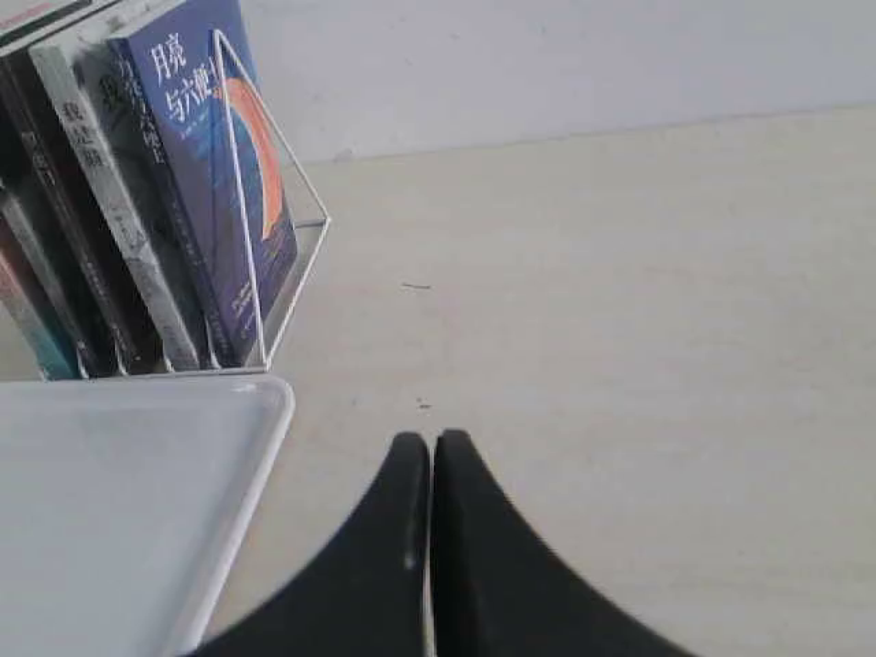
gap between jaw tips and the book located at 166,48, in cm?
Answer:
32.7
